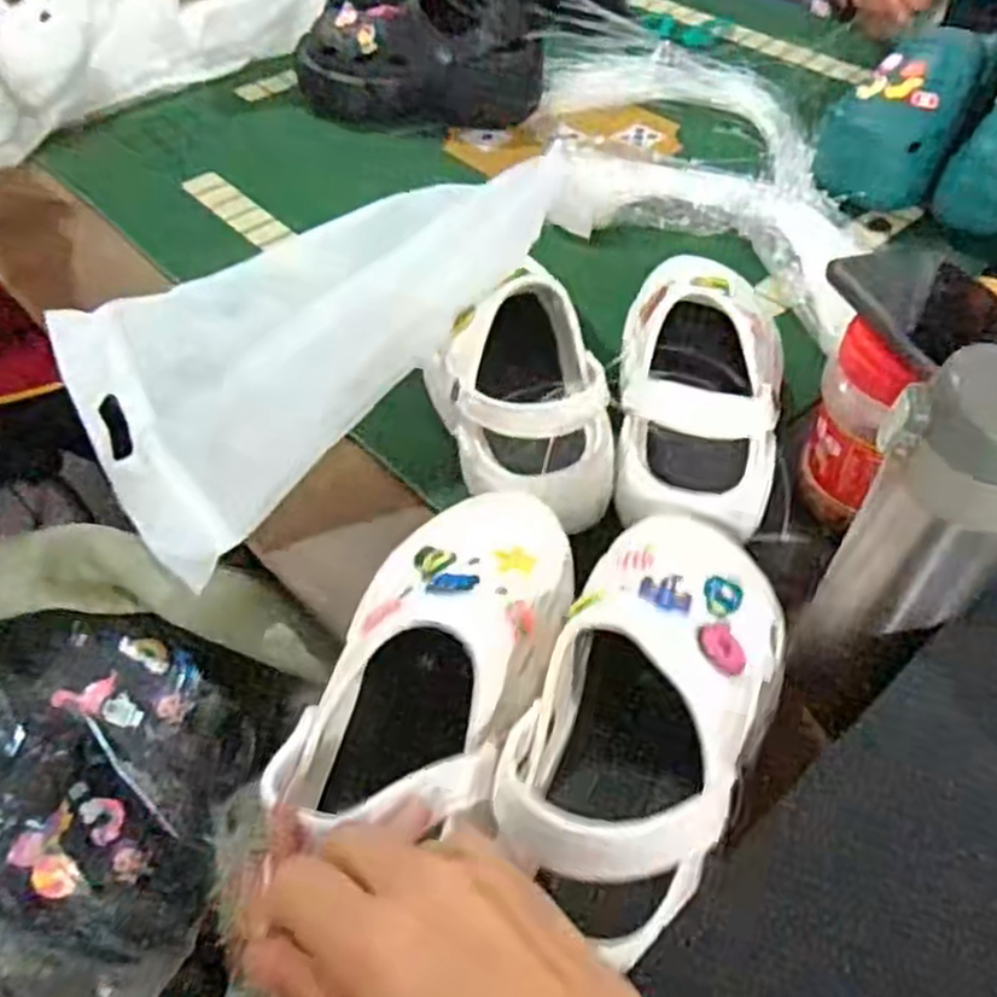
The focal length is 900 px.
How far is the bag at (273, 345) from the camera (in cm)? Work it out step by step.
Edges: (52, 348), (566, 174)
Real size ≈ 41.7 cm
Apparent size = √((566 − 52)² + (348 − 174)²) = 543 px
Depth = focal length × real size ÷ apparent size = 900 × 41.7 ÷ 543 = 69.1 cm
